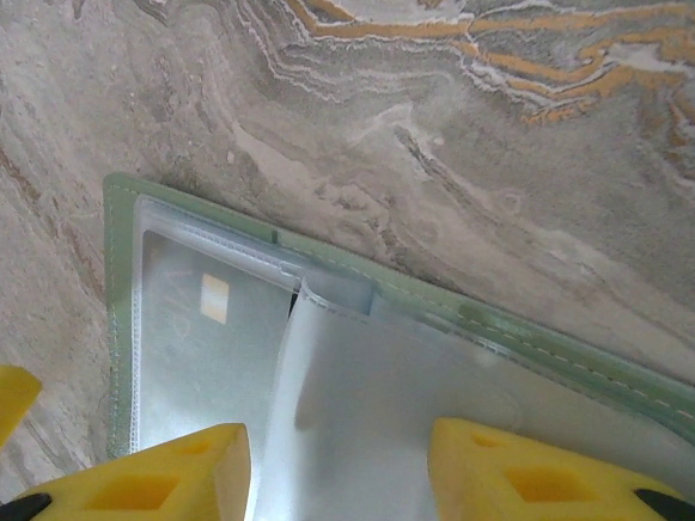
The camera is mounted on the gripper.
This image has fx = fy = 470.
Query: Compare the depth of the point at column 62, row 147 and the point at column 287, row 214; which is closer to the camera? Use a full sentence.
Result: In the depth comparison of the point at column 62, row 147 and the point at column 287, row 214, the closer one is the point at column 287, row 214.
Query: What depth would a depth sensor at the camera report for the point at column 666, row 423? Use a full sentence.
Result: In this image, the depth of the point at column 666, row 423 is roughly 7.5 cm.
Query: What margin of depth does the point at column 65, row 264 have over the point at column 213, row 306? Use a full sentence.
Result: The point at column 65, row 264 is more remote from the camera than the point at column 213, row 306 by 5.1 cm.
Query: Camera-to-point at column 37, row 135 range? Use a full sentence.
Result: From the lens, the point at column 37, row 135 is about 16.0 cm away.
